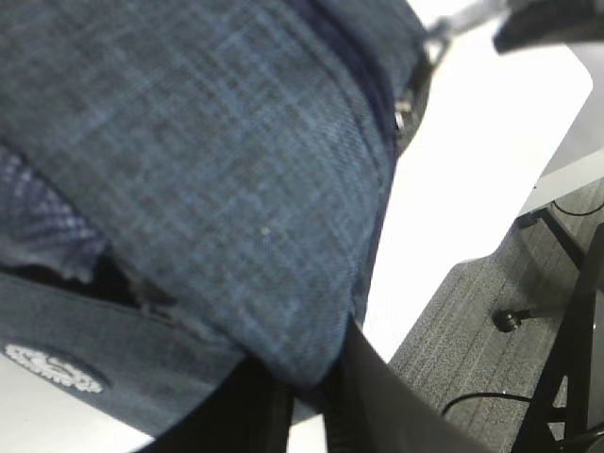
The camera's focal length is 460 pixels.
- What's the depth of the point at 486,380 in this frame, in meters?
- About 1.31 m.
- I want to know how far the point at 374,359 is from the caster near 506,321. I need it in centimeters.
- About 147 cm.
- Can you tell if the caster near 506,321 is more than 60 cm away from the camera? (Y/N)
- Y.
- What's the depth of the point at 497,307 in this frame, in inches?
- About 57 in.
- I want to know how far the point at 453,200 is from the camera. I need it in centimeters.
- About 41 cm.
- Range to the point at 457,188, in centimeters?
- About 42 cm.
